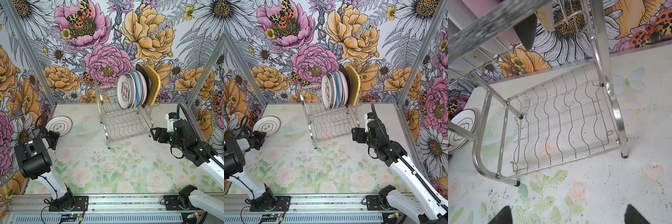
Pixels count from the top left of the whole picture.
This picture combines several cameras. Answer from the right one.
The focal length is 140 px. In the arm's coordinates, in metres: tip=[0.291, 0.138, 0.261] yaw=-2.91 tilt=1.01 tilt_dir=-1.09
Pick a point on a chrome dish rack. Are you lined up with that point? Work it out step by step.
Chrome dish rack: pixel (557, 120)
Where the gripper would land if lowered straight down: (612, 213)
Error right in the picture ≈ -0.134 m
Error up in the picture ≈ 0.240 m
Picture right, in the arm's axes = (cos(yaw), sin(yaw)) = (cos(-2.91), sin(-2.91)) = (-0.973, -0.230)
Picture up, in the arm's axes = (-sin(yaw), cos(yaw)) = (0.230, -0.973)
Move = error right · picture right + error up · picture up = -0.134 · (-0.973, -0.230) + 0.240 · (0.230, -0.973) = (0.186, -0.203) m
Goal = tip + move = (0.291, 0.138) + (0.186, -0.203) = (0.477, -0.065) m
Length of the move = √(0.186² + (-0.203)²) = 0.275 m
Lined up (within 0.02 m)? 0.275 ≥ 0.02, so no
